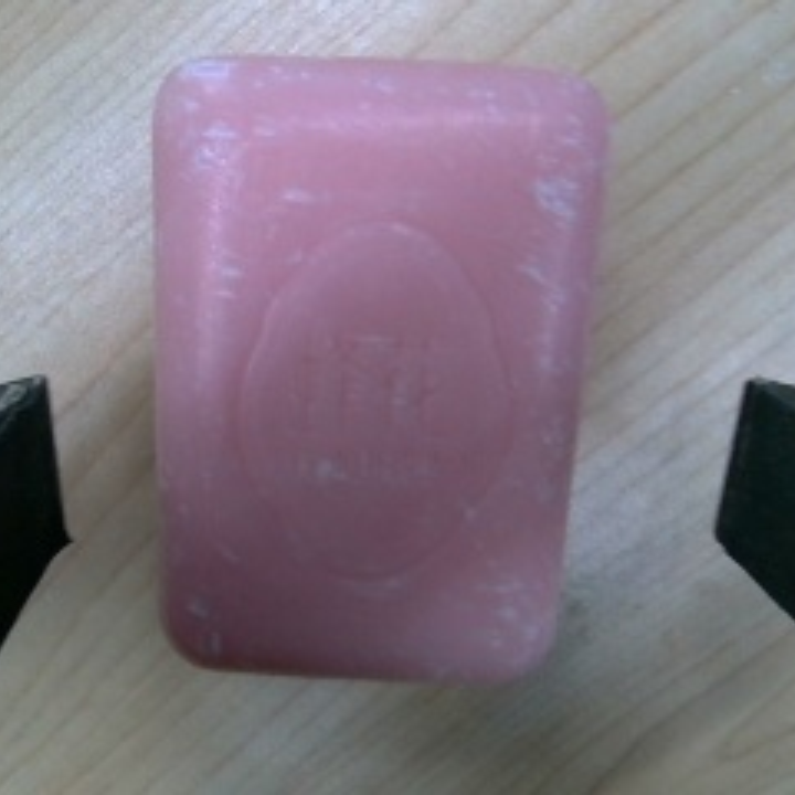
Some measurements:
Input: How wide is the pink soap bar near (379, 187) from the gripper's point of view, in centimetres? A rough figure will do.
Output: 5 cm
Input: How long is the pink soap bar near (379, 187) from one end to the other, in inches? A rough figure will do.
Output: 3 in
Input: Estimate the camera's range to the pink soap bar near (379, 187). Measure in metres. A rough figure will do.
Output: 0.08 m
